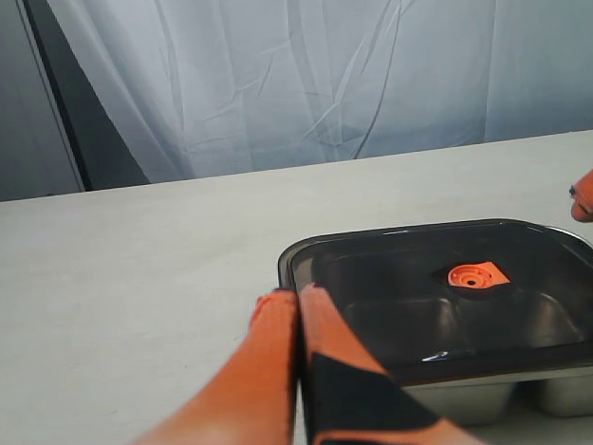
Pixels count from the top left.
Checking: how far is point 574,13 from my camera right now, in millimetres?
720mm from the camera.
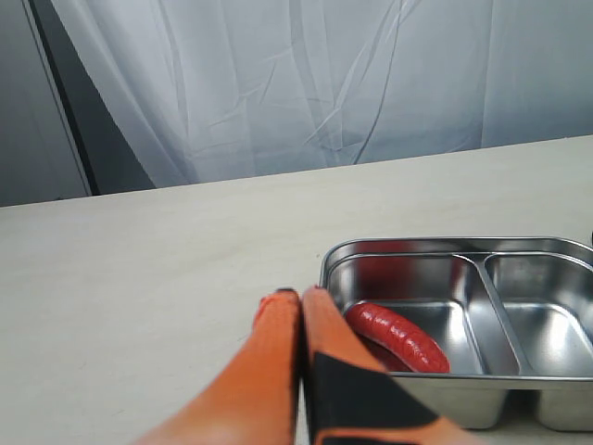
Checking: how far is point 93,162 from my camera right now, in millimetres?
1045mm from the camera.
